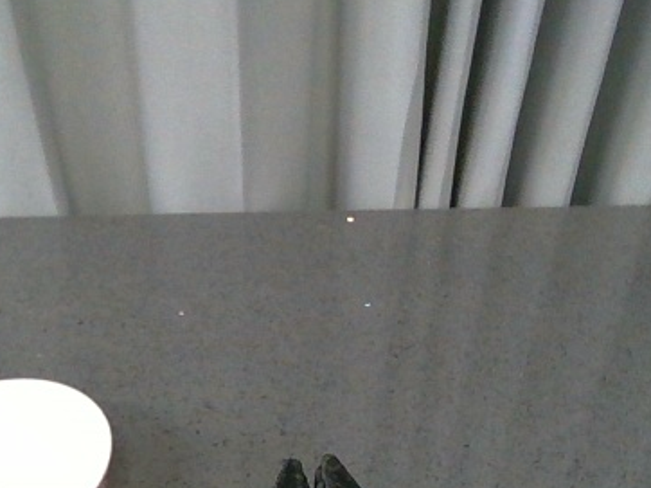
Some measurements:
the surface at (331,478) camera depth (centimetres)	9.1
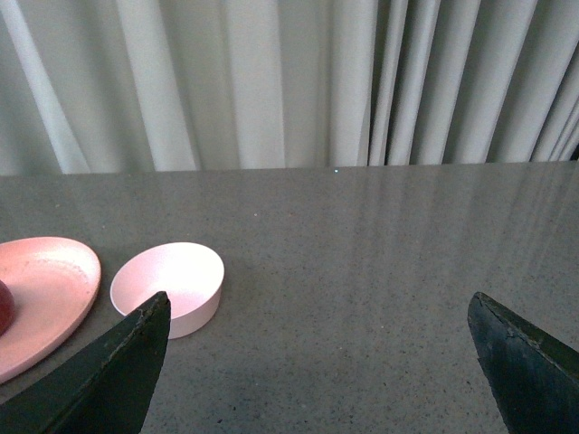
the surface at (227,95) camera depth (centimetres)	66.1
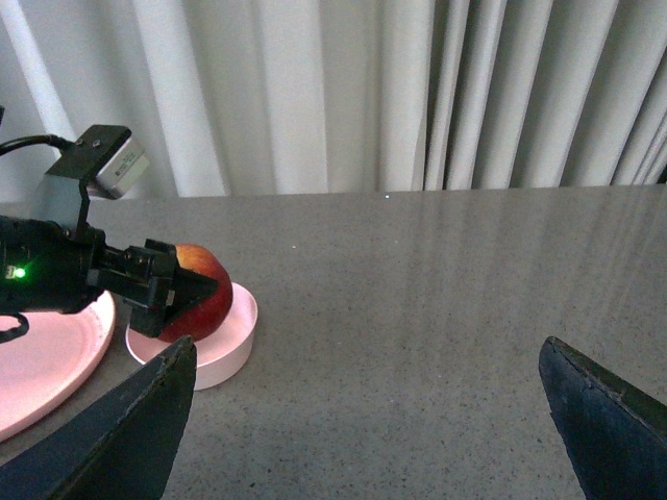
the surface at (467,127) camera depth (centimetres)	64.3
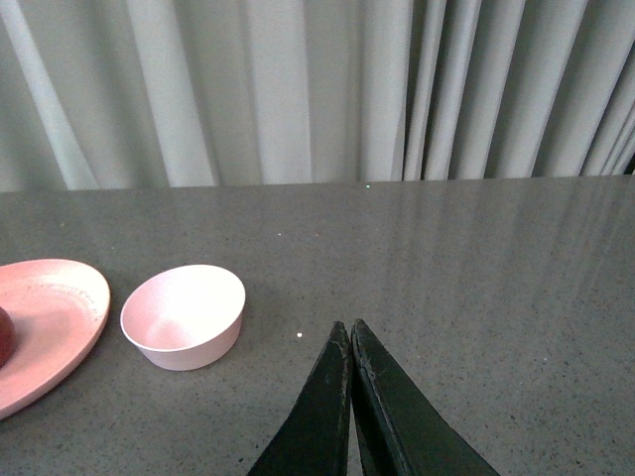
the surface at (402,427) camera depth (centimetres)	6.5
